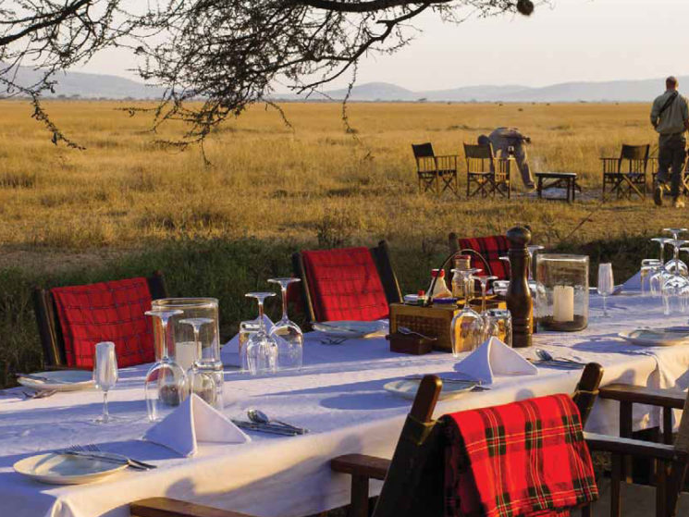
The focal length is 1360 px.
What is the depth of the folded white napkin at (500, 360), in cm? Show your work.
Edges: (454, 368), (536, 368)
Actual size parallel to the image plane: about 25.4 cm
Size in pixels = 536 - 454 = 82 px
Distance from the camera = focal length * actual size / size in pixels = 1360 * 25.4 / 82 = 421.3 cm
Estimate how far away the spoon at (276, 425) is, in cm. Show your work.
Edges: (246, 410), (303, 434)
Actual size parallel to the image plane: about 16.0 cm
Size in pixels = sqrt((303 - 246)^2 + (434 - 410)^2) = 62 px
Distance from the camera = focal length * actual size / size in pixels = 1360 * 16.0 / 62 = 351.0 cm
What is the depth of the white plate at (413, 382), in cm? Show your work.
Edges: (386, 391), (478, 381)
Actual size parallel to the image plane: about 26.8 cm
Size in pixels = sqrt((478 - 386)^2 + (391 - 381)^2) = 93 px
Distance from the camera = focal length * actual size / size in pixels = 1360 * 26.8 / 93 = 391.9 cm
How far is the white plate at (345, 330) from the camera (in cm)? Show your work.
Edges: (313, 330), (387, 328)
Actual size parallel to the image plane: about 28.3 cm
Size in pixels = sqrt((387 - 313)^2 + (330 - 328)^2) = 74 px
Distance from the camera = focal length * actual size / size in pixels = 1360 * 28.3 / 74 = 520.1 cm
